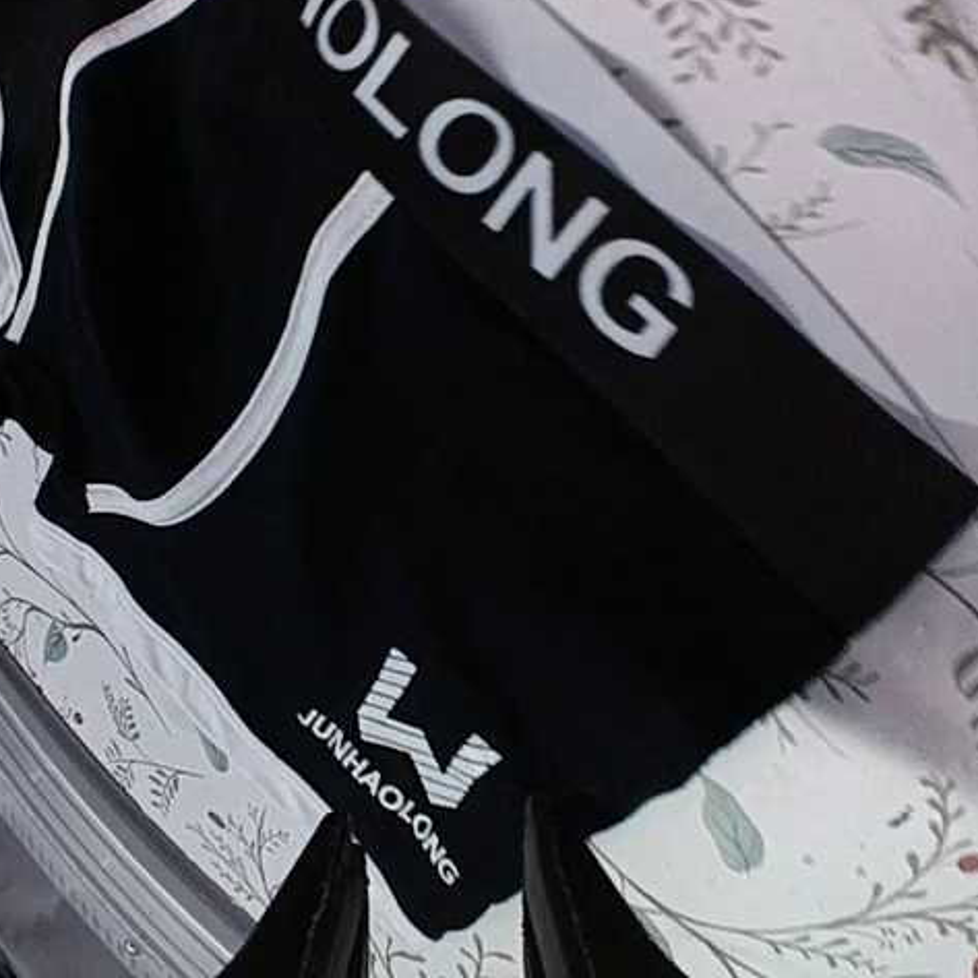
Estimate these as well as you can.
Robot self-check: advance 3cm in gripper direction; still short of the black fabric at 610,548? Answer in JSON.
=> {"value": true}
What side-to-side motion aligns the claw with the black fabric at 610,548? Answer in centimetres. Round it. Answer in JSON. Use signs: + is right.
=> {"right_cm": 3}
